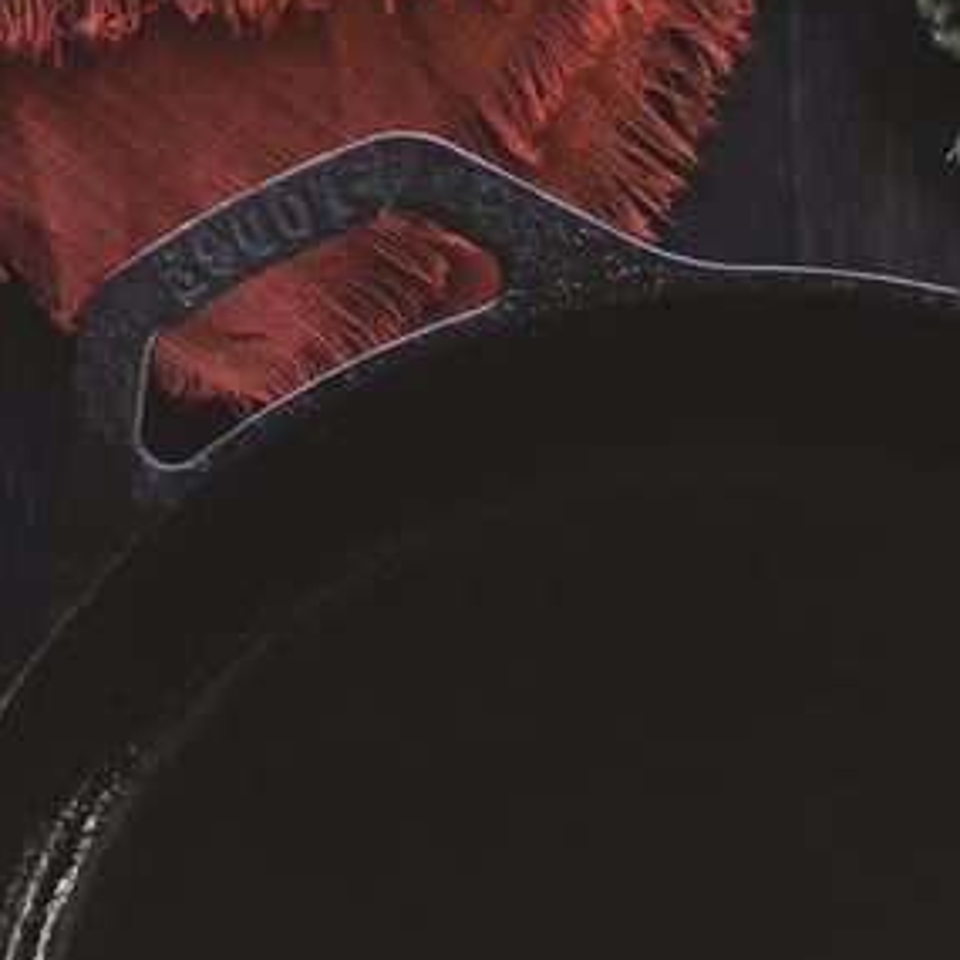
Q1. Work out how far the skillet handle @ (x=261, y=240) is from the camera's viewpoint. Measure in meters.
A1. 0.703 m

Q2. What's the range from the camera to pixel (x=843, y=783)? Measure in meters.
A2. 0.766 m

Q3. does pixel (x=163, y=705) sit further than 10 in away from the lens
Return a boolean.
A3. true

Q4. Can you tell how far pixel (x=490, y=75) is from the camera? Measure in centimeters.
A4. 76.1 cm

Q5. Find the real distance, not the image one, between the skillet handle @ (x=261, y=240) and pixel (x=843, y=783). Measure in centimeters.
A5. 14.7 cm

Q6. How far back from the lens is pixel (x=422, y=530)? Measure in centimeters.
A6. 77.9 cm

